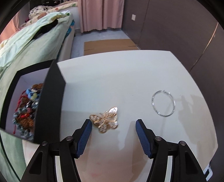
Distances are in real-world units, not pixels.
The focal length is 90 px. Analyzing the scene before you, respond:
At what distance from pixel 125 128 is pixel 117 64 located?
0.131m

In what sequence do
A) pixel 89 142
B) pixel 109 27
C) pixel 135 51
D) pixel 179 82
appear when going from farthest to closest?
pixel 109 27 → pixel 135 51 → pixel 179 82 → pixel 89 142

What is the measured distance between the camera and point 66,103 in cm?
13.5

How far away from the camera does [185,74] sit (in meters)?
0.191

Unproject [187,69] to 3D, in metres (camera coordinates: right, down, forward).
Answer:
(0.531, -0.169, 0.456)

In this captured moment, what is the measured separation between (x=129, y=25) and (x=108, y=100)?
141.7 cm

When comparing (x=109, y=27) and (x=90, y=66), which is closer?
(x=90, y=66)

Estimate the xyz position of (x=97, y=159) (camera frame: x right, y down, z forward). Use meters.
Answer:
(-0.020, 0.091, 0.093)

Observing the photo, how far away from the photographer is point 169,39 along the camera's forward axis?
0.545m

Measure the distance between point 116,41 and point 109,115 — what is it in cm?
124.9

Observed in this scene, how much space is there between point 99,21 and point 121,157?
1591 mm

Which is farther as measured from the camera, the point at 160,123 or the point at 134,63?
the point at 134,63

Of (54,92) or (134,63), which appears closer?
(54,92)

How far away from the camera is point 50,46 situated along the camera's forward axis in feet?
1.015

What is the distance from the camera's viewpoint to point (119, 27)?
52.02 inches

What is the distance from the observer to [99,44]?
1.054m

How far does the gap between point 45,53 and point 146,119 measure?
0.404 meters

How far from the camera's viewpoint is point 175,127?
11.9 cm

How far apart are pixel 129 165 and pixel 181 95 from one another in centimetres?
17.5

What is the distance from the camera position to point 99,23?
1.150 m

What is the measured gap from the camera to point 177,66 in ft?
0.680

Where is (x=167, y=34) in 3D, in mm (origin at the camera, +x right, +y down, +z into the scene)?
(459, -486, 538)

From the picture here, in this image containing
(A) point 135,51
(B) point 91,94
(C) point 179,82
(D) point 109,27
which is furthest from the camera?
(D) point 109,27
